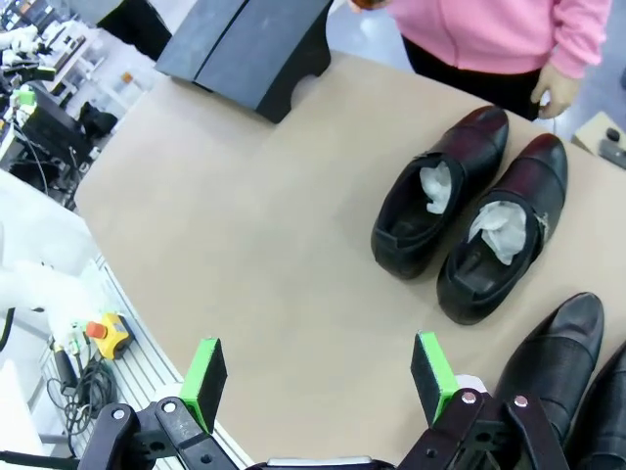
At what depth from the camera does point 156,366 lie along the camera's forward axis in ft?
2.176

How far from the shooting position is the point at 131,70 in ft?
9.217

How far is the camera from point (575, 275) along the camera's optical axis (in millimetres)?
335

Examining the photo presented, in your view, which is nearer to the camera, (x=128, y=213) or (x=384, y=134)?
(x=384, y=134)

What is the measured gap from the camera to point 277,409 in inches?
16.15

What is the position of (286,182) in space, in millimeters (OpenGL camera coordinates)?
(-40, 90, -532)

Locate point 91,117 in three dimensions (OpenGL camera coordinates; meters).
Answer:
(-2.012, 1.129, -2.650)

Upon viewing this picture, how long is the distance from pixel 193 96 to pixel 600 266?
0.812 meters

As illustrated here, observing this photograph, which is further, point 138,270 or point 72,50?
point 72,50

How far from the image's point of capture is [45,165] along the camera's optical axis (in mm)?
2476

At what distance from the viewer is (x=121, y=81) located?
8.669 feet

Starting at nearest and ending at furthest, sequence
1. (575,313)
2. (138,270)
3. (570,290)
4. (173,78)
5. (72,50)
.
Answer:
(575,313) → (570,290) → (138,270) → (173,78) → (72,50)

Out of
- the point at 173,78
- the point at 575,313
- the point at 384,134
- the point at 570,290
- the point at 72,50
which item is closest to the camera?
the point at 575,313

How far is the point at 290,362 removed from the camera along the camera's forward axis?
1.406 feet

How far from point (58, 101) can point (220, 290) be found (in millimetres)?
4246

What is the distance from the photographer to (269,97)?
53.9cm

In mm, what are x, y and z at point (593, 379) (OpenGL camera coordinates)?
(313, -153, -285)

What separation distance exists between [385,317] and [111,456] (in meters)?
0.368

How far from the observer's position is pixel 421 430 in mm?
343

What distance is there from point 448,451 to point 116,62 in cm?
420.7

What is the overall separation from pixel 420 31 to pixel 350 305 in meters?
0.567

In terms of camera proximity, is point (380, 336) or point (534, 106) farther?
point (534, 106)

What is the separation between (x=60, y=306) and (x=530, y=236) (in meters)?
0.885
